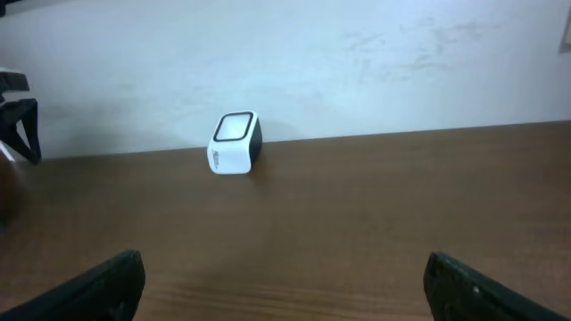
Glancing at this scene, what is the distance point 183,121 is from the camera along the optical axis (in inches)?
27.96

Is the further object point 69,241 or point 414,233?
point 69,241

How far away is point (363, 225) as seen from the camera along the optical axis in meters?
0.395

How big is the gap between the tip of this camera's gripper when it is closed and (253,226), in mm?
348

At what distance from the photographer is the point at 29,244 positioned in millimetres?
492

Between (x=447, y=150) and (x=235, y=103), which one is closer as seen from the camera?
(x=447, y=150)

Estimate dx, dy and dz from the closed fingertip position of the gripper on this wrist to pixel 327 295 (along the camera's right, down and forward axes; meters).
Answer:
(0.049, 0.112, 0.216)

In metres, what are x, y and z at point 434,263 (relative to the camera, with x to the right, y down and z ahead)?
(0.047, 0.033, 0.090)

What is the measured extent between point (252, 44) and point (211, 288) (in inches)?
18.02

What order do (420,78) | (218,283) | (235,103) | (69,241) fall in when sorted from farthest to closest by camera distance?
(235,103)
(420,78)
(69,241)
(218,283)

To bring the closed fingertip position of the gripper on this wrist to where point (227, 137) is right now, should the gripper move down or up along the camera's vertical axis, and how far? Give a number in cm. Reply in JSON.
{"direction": "up", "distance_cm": 7.8}

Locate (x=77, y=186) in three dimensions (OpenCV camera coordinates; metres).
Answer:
(-0.475, 0.063, 0.663)

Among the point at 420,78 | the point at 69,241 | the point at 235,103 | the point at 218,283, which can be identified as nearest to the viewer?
the point at 218,283

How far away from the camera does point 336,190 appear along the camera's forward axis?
1.562 ft

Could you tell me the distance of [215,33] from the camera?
0.589 m

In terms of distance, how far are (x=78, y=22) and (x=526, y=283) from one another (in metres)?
0.890

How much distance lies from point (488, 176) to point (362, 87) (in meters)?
0.273

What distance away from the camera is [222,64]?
2.033ft

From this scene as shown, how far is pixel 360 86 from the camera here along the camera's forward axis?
584mm

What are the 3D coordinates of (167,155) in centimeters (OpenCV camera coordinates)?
(-29.0, -1.0, 72.6)

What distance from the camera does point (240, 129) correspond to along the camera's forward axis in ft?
1.913

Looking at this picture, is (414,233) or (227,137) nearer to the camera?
(414,233)

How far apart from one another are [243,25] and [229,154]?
25.8 centimetres

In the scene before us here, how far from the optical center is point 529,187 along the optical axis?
1.315 feet

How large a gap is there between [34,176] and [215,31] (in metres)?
0.634

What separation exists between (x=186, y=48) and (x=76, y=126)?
42.3 centimetres

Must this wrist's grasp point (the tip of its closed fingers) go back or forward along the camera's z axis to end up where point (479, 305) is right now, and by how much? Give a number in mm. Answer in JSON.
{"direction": "back", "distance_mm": 26}
